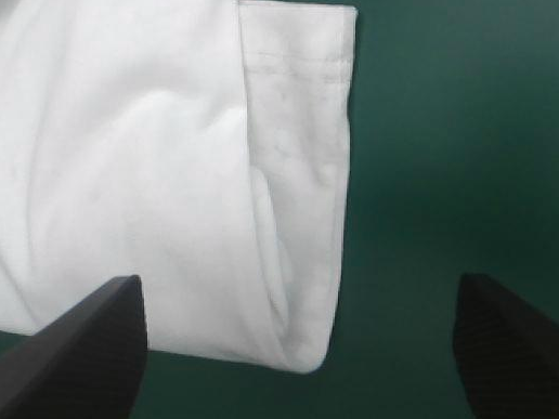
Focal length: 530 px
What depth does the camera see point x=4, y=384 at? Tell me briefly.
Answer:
The camera sees point x=4, y=384 at a depth of 7.9 cm.
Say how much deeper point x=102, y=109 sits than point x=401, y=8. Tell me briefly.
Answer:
The distance from the camera to point x=102, y=109 exceeds that to point x=401, y=8 by 4.9 cm.
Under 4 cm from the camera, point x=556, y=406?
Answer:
No
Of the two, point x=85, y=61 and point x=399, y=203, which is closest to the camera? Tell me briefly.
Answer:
Of point x=85, y=61 and point x=399, y=203, the lower depth value goes to point x=399, y=203.
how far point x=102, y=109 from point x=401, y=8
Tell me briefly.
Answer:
The straight-line distance between point x=102, y=109 and point x=401, y=8 is 11.5 cm.
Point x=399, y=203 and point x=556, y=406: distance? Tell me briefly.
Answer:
The 3D distance between point x=399, y=203 and point x=556, y=406 comes to 8.8 cm.
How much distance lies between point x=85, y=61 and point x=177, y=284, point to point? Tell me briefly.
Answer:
The segment joining point x=85, y=61 and point x=177, y=284 has a length of 9.0 cm.
